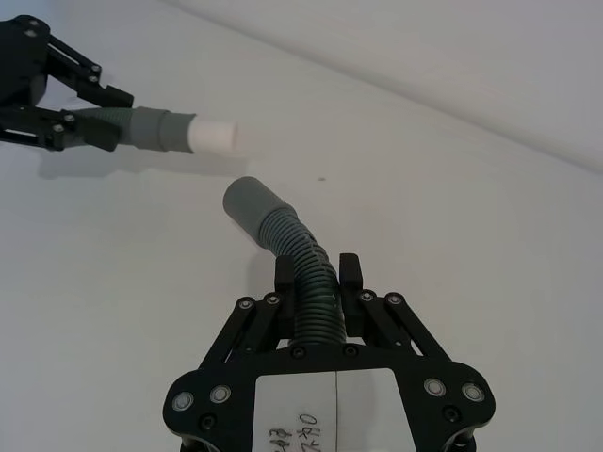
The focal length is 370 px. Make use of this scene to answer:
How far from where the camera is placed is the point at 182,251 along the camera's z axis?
251 millimetres

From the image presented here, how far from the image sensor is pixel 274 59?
0.396 meters

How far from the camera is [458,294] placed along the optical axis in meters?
0.243

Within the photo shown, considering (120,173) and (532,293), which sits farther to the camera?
(120,173)

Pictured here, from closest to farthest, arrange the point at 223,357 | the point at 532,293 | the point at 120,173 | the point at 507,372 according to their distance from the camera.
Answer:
the point at 223,357 < the point at 507,372 < the point at 532,293 < the point at 120,173

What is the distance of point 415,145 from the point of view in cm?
32.6

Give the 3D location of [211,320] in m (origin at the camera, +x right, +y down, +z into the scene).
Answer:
(-0.056, 0.058, 0.224)

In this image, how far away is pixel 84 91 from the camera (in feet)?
0.796

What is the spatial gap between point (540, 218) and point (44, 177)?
38.5cm

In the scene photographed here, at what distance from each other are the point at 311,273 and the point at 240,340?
4.4cm

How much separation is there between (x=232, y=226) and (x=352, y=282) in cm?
13.0

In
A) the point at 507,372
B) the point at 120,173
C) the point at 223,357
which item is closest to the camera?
the point at 223,357

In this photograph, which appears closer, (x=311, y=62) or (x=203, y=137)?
(x=203, y=137)

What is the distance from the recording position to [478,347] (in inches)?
8.78

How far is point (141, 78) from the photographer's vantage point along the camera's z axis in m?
0.363

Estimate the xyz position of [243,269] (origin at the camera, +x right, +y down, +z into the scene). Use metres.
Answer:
(-0.040, 0.029, 0.246)

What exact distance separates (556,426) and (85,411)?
25.3 centimetres

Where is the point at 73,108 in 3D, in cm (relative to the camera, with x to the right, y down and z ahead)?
(-20.8, -10.6, 33.2)

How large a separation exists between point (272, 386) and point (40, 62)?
230 mm

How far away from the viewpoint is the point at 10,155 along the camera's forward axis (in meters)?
0.295

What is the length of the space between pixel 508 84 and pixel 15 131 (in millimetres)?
363

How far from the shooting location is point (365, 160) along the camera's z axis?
0.311 m

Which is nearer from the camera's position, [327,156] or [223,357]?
[223,357]
